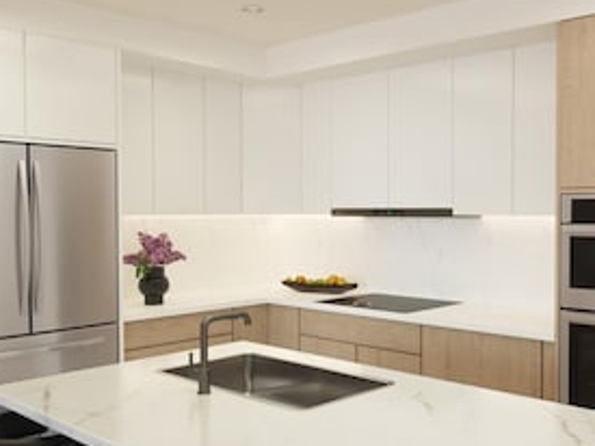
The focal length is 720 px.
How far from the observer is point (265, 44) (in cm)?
475

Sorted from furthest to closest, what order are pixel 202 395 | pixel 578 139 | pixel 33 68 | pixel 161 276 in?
pixel 161 276 → pixel 33 68 → pixel 578 139 → pixel 202 395

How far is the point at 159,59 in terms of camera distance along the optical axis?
169 inches

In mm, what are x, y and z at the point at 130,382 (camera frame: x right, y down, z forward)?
(-541, 526, 2471)

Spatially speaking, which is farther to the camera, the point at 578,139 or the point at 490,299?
the point at 490,299

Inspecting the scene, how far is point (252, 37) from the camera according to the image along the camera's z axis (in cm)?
457

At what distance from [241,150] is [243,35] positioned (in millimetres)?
780

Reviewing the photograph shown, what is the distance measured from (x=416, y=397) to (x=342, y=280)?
271 cm

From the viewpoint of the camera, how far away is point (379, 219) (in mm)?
4940

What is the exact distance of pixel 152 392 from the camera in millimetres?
2321

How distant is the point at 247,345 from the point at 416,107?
1925 millimetres

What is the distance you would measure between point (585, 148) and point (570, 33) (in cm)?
53

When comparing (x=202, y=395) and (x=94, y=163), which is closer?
(x=202, y=395)

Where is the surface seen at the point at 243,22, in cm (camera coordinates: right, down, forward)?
(-30, -114, 421)

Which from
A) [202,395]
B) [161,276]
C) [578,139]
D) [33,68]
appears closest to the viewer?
[202,395]

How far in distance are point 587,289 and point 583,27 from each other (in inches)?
46.2

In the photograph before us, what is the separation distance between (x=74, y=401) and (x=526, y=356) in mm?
2089

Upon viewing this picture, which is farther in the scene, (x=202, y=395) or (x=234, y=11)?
(x=234, y=11)

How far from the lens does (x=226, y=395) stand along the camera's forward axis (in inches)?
88.3

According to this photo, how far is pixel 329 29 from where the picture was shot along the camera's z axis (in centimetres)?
429

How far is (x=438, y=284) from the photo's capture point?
4.54m

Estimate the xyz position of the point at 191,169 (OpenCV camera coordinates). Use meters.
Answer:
(-0.65, -0.33, 4.69)

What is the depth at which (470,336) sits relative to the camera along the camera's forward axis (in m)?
3.60
